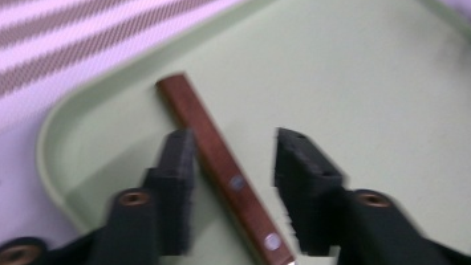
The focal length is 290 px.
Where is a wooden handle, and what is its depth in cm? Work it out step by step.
Pixel: (220, 166)
Opposite edges: (213, 179), (236, 166)
Size in pixels = √((236 − 213)² + (179 − 166)²) = 26 px
Actual size ≈ 1.2 cm
Distance = focal length × actual size ÷ size in pixels = 290 × 1.2 ÷ 26 = 13.4 cm
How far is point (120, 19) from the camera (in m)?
0.164
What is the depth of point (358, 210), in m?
0.064
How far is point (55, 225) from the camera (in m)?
0.109
